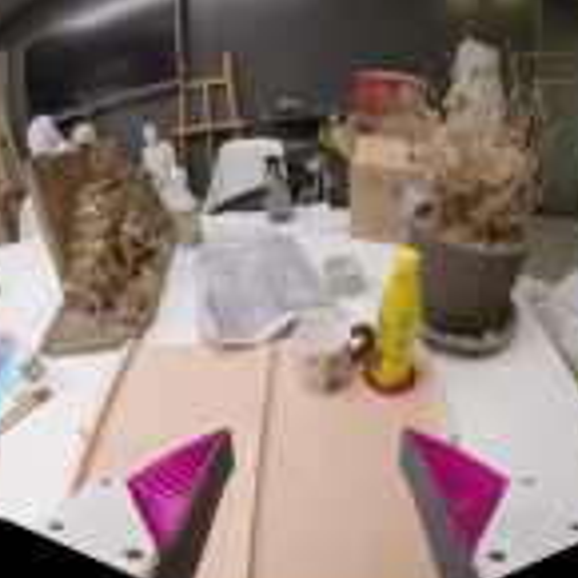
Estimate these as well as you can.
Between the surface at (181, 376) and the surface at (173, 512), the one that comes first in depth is the surface at (173, 512).
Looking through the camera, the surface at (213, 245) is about 93.1 cm away.
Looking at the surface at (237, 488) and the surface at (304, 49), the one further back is the surface at (304, 49).
